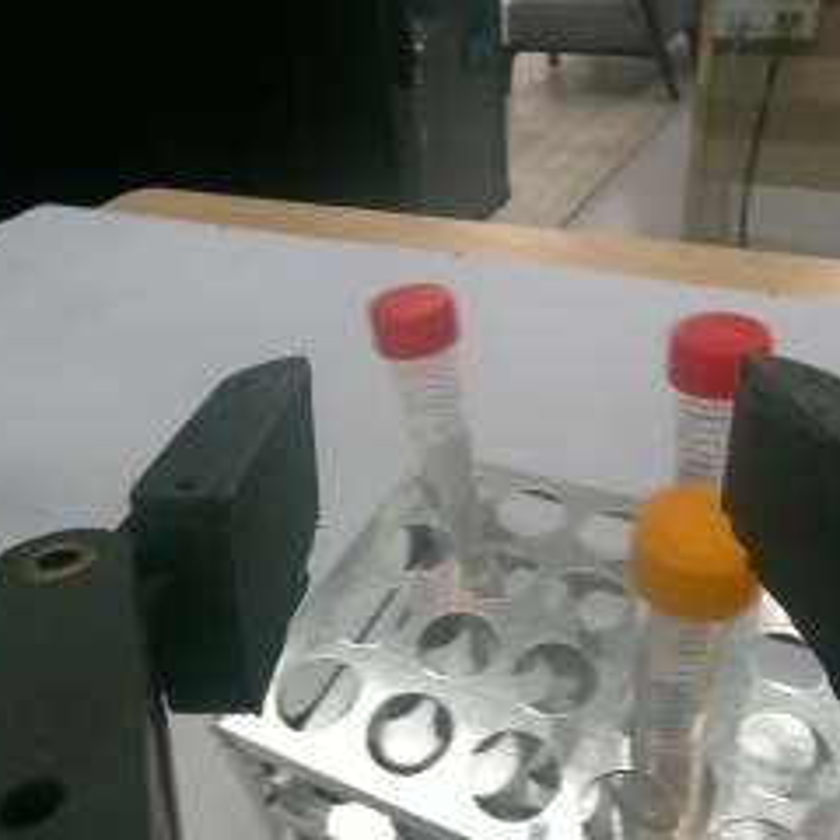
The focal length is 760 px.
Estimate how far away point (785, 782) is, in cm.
14.1
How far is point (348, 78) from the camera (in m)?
1.488
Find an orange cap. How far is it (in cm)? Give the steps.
Location: (694, 579)
Opposite edges: (658, 492), (710, 622)
Apparent span = √((710 − 658)² + (622 − 492)²) = 140 px
Actual span ≈ 2.2 cm
Distance from the camera = focal length × actual span ÷ apparent span = 760 × 2.2 ÷ 140 = 11.9 cm
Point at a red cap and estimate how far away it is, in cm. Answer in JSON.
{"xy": [712, 337], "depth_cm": 15.7}
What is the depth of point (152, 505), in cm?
7.3
